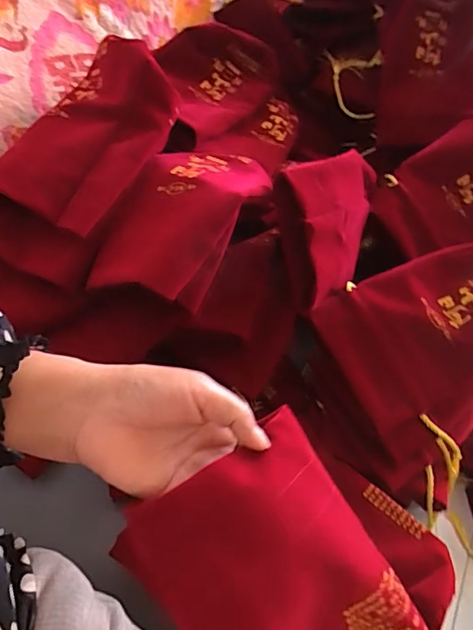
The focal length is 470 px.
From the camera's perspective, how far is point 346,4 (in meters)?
0.586

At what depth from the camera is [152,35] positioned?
1.908ft

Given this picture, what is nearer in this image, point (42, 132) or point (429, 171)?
point (42, 132)

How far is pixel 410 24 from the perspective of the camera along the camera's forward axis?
1.827 ft

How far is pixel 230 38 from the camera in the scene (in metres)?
0.539

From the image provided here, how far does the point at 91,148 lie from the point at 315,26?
0.369m

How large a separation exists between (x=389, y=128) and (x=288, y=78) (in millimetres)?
164

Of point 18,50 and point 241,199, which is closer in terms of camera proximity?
point 241,199

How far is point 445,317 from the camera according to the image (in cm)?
43.5

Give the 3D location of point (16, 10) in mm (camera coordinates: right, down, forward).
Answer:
(-220, -306, 471)

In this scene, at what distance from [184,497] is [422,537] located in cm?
24.0

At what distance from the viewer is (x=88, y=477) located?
495 mm

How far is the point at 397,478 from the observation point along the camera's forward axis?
17.06 inches

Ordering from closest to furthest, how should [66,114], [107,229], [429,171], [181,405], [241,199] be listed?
[181,405] → [241,199] → [107,229] → [66,114] → [429,171]

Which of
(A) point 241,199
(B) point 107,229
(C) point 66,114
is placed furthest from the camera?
(C) point 66,114

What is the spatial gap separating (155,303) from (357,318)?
7.51 inches

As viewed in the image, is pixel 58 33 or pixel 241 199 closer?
pixel 241 199

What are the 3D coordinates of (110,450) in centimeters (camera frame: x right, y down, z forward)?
(-7.1, 7.6, 26.4)

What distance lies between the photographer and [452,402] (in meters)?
0.433

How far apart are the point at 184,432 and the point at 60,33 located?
463 mm

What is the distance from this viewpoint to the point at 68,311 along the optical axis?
44.6 cm

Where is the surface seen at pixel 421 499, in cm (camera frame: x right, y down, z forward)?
(17.5, 17.5, 44.2)

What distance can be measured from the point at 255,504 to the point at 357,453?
0.220 meters
